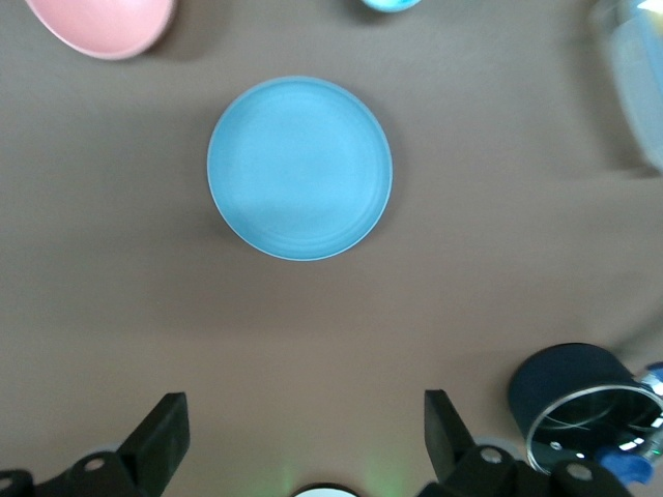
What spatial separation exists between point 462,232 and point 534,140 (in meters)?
0.125

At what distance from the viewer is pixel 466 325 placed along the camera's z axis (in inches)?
20.62

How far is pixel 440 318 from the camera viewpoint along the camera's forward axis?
0.521 m

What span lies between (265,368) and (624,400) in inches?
18.13

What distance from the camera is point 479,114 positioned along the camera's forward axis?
0.421 meters

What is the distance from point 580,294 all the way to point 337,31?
42.4cm

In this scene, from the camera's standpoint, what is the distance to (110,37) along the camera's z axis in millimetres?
389

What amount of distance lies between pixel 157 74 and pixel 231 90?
0.079 meters

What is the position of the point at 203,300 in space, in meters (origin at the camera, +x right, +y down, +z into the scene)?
(-0.171, 0.066, 0.524)

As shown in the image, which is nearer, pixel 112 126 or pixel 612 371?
pixel 112 126

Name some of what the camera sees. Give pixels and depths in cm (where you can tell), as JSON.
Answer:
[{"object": "blue plate", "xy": [298, 167], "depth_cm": 44.8}, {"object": "black pot", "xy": [580, 405]}]

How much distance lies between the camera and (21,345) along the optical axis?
0.560 m

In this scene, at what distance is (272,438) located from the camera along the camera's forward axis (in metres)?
0.616

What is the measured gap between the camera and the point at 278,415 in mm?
597

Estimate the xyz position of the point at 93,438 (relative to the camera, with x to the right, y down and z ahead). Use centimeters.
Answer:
(-38.0, 29.8, 62.8)

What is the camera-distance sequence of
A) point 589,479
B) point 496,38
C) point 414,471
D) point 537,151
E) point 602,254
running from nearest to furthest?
1. point 589,479
2. point 496,38
3. point 537,151
4. point 602,254
5. point 414,471

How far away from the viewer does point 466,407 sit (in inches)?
22.83

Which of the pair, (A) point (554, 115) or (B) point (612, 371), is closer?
(A) point (554, 115)
